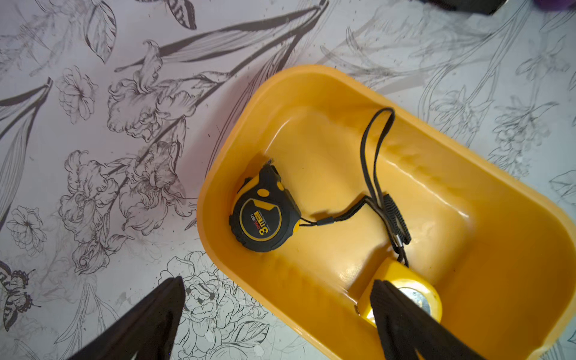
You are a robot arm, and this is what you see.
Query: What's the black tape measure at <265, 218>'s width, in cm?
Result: 6.2 centimetres.
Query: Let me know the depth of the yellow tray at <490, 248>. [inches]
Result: 6.8 inches.
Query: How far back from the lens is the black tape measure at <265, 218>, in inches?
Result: 7.2 inches.
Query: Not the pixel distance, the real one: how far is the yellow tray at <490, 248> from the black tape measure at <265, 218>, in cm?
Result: 19.6 centimetres.
